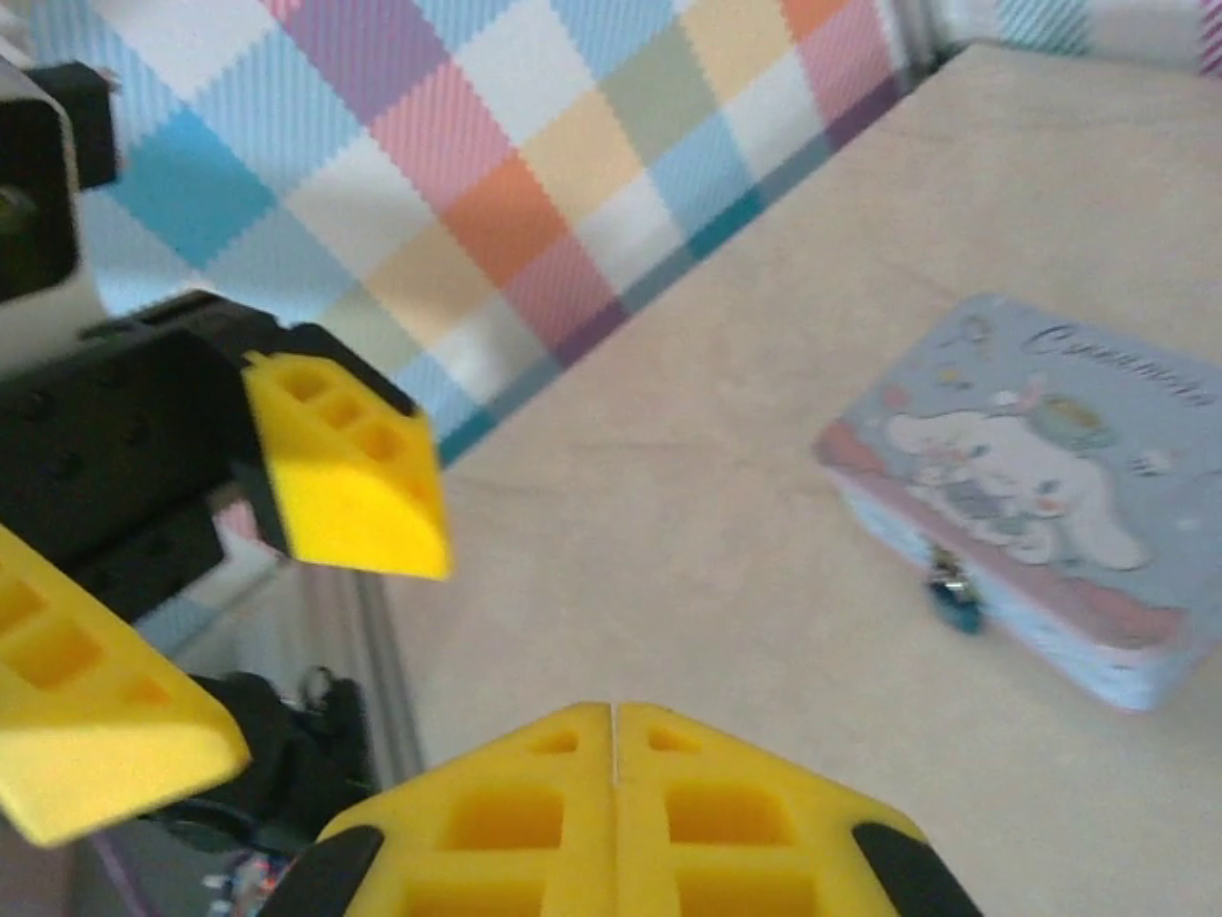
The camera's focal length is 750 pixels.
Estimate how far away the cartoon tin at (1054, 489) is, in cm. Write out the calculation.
True size ≈ 13.2 cm
Endpoints: (979, 592), (1159, 348)
Size in pixels = sqrt((1159 - 979)^2 + (592 - 348)^2) = 303 px
Depth = focal length * true size / size in pixels = 750 * 13.2 / 303 = 32.7 cm
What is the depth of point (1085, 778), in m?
0.313
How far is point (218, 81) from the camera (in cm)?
52.9
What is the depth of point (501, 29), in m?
0.580
